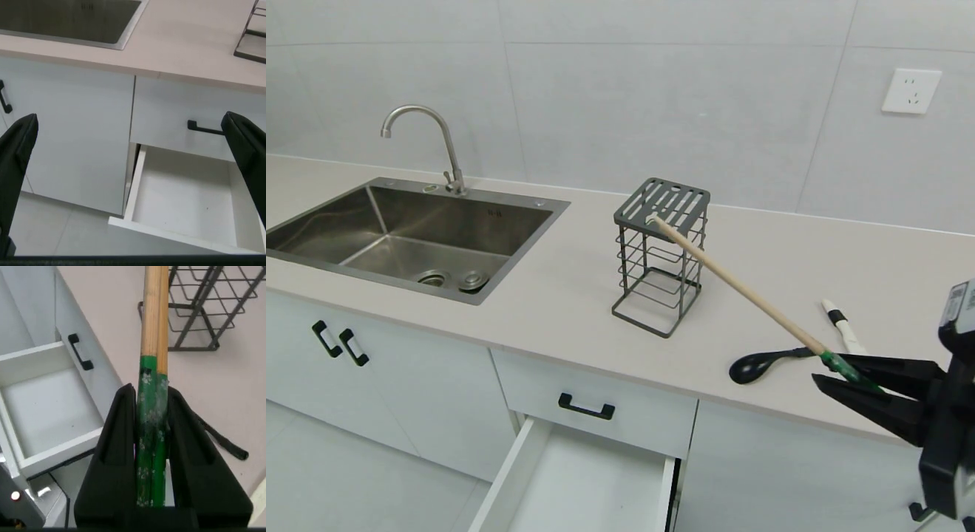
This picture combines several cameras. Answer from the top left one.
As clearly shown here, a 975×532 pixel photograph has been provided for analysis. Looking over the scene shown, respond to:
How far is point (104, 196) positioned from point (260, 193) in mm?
823

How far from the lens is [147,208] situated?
2.408 feet

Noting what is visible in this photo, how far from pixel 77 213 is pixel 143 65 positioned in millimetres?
766

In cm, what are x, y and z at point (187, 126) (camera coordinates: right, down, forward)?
(12.8, -1.4, 58.8)

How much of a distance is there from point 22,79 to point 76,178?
1.281ft

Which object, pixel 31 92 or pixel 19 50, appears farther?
pixel 31 92

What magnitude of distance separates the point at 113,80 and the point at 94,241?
70.9 cm

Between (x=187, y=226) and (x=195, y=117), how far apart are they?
33.1 cm

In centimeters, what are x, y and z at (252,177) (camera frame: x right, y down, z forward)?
(5.2, 2.0, 11.1)

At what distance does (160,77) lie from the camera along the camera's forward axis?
1.682 ft

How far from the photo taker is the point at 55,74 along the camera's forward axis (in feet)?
1.868

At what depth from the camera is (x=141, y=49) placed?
0.579 m

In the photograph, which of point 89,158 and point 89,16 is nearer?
point 89,158

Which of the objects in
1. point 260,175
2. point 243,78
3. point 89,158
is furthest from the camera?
point 89,158

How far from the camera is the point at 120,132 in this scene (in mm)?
658

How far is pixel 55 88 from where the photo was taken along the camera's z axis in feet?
1.963

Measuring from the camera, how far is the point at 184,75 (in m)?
0.503

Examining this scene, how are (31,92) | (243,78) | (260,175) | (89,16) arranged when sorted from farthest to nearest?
(89,16) → (31,92) → (243,78) → (260,175)

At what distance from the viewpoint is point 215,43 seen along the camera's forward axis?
63.0 centimetres

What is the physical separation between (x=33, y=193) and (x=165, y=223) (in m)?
0.573

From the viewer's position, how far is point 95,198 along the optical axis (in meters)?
0.903

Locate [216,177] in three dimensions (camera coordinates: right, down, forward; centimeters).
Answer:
(27.5, 14.8, 83.3)

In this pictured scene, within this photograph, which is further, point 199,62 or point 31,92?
point 31,92
